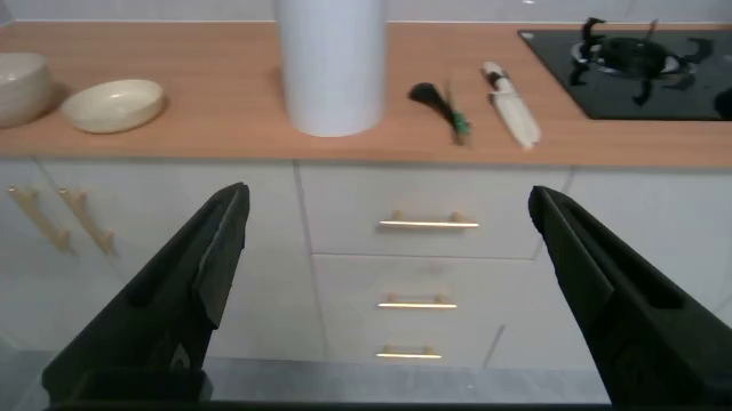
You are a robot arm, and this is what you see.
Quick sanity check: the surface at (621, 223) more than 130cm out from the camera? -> No.
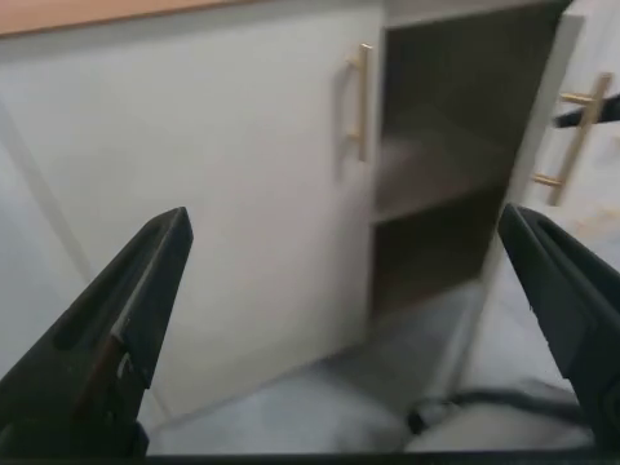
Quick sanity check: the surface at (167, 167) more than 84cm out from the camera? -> No.
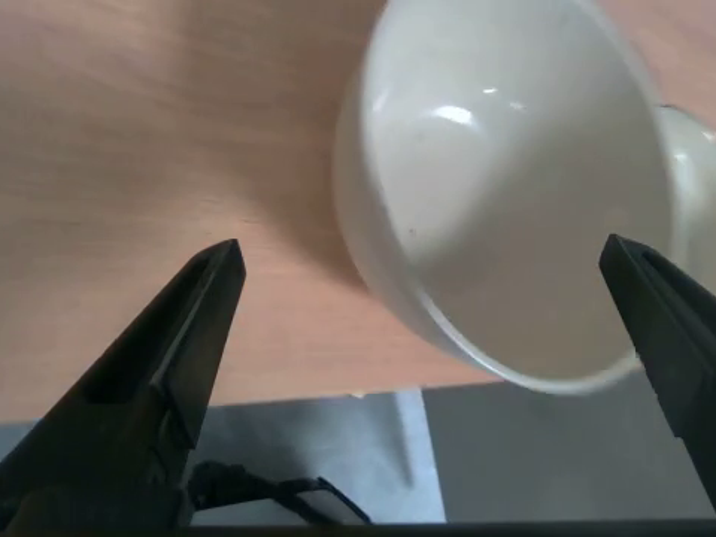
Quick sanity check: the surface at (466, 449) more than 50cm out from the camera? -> Yes.
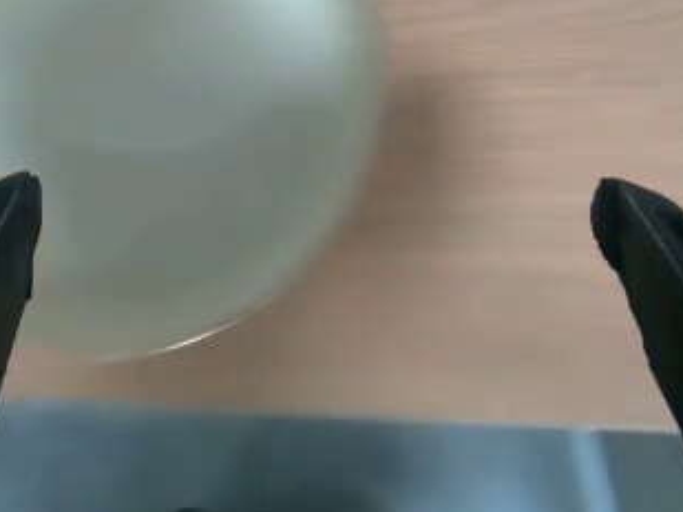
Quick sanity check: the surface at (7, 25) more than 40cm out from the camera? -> No.
